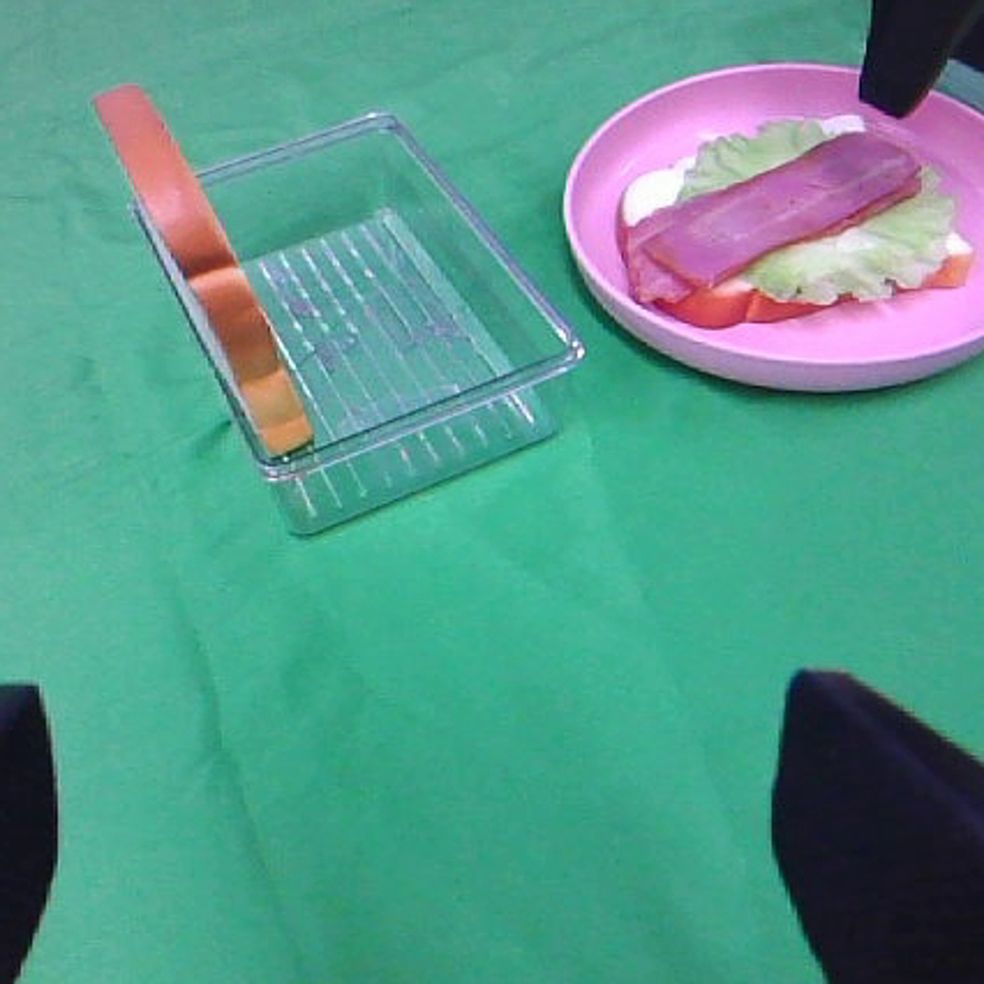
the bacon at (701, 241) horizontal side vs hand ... right
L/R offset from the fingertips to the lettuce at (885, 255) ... 20.7 cm to the right
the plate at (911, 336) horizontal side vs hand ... right
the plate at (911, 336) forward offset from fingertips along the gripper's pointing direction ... 36.7 cm
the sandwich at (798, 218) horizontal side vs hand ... right
